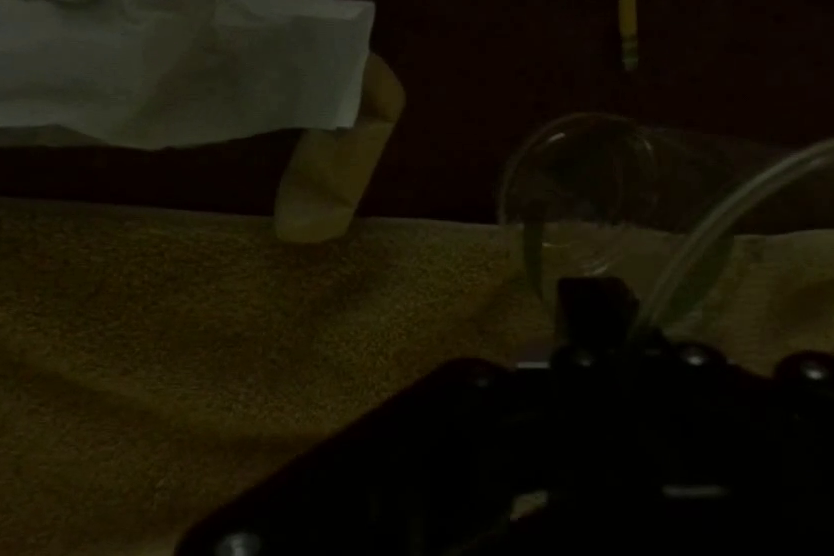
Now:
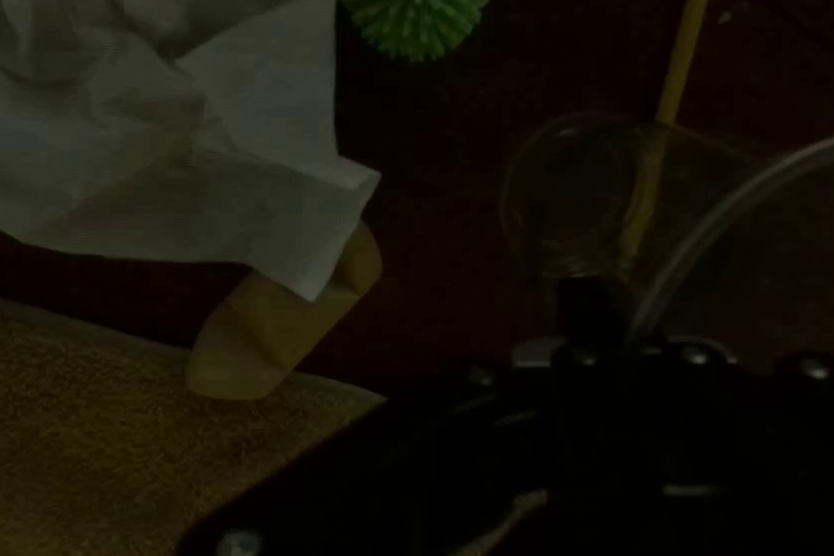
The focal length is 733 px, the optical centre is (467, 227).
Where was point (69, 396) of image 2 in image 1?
[190, 275]
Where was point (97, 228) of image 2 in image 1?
[165, 121]
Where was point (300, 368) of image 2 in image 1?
[366, 205]
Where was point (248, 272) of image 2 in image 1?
[300, 133]
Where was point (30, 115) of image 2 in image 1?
[81, 29]
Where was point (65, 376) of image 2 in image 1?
[182, 259]
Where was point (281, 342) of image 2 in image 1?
[341, 181]
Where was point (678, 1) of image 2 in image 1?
out of view
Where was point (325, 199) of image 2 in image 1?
[335, 38]
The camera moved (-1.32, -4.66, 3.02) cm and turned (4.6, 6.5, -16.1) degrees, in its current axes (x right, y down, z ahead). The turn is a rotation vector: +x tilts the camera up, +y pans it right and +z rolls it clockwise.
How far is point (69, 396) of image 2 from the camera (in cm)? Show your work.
Match in image 1: (190, 275)
Lens distortion: small
Without the rotation = (190, 275) rotated by (-4.6, -6.5, 16.1) degrees = (79, 242)
Shift in y = 242 - 396 = -154 px
Pixels from centre = 242 - 227 = 15 px
Depth = (focal length * move down - pixels from centre * move ahead) / shift = (733 * (-4.66) - 15 * 3.02) / (-154) = (-3415.78 - 45.3) / (-154) = -3461.08 / (-154) = 22.5 cm
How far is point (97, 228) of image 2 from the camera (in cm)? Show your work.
Match in image 1: (165, 121)
Lens distortion: small
Without the rotation = (165, 121) rotated by (-4.6, -6.5, 16.1) degrees = (104, 82)
Shift in y = 82 - 228 = -146 px
Pixels from centre = 82 - 227 = -145 px
Depth = (focal length * move down - pixels from centre * move ahead) / shift = (733 * (-4.66) - (-145) * 3.02) / (-146) = (-3415.78 - (-437.9)) / (-146) = -2977.88 / (-146) = 20.4 cm
